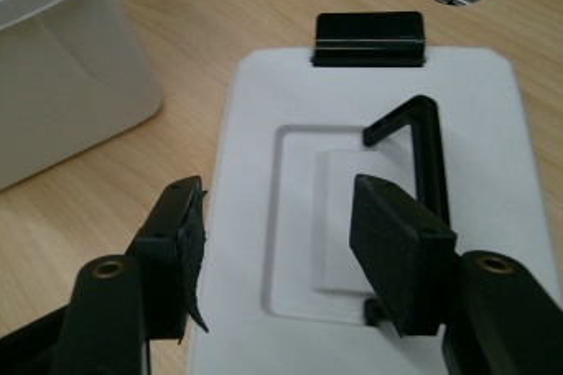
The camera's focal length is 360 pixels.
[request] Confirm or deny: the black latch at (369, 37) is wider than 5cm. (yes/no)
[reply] No
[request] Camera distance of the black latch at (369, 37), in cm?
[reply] About 22.6cm
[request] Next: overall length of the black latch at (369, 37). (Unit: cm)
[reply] About 6.7cm
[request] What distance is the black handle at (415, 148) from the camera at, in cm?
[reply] About 16.8cm
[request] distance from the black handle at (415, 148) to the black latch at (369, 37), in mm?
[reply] About 96mm
